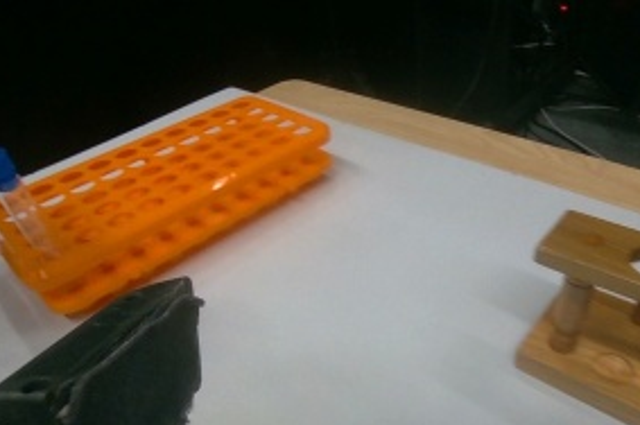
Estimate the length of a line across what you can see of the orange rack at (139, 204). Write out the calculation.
Physical size: about 23.9 cm
Opposite edges: (11, 267), (329, 131)
Size in pixels = sqrt((329 - 11)^2 + (267 - 131)^2) = 346 px
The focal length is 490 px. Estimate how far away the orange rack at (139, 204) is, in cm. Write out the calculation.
Depth = focal length * physical size / size in pixels = 490 * 23.9 / 346 = 33.8 cm
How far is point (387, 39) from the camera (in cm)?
154.3
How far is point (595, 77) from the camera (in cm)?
181.6
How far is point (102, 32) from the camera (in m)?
1.00
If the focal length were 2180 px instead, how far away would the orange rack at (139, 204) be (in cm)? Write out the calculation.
Depth = focal length * physical size / size in pixels = 2180 * 23.9 / 346 = 150.6 cm
